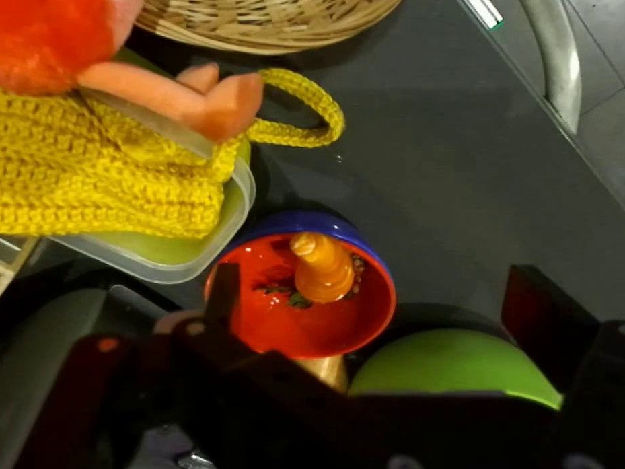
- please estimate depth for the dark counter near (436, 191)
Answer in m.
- Approx. 0.36 m.
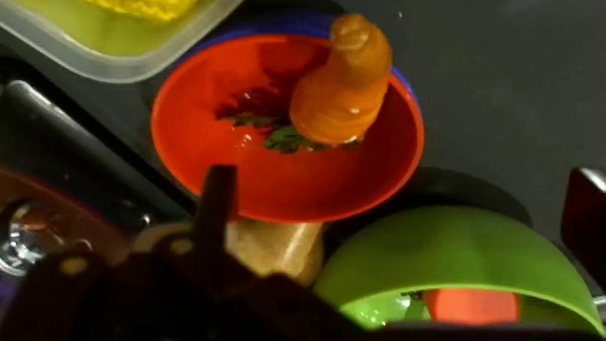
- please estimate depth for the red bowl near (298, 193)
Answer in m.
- Approx. 0.37 m.
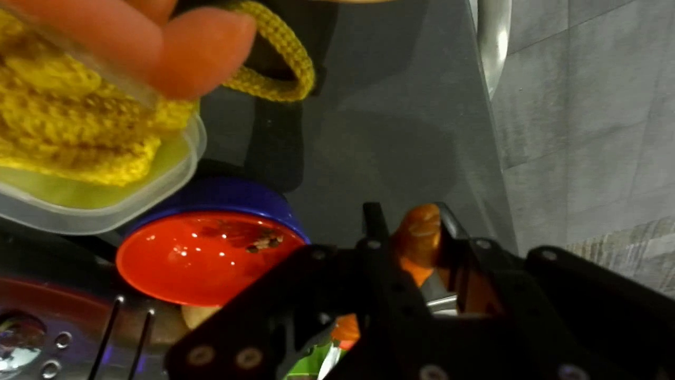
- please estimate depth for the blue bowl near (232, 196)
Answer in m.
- Approx. 0.25 m.
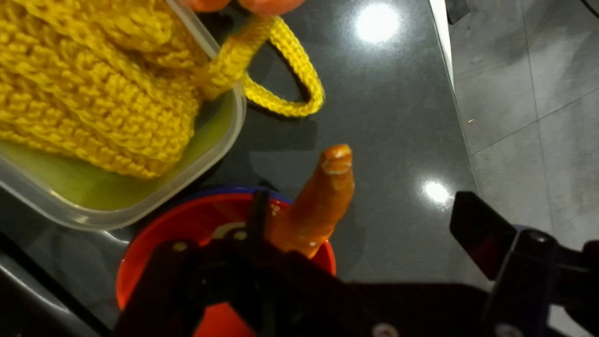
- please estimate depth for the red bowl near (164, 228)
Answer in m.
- Approx. 0.21 m.
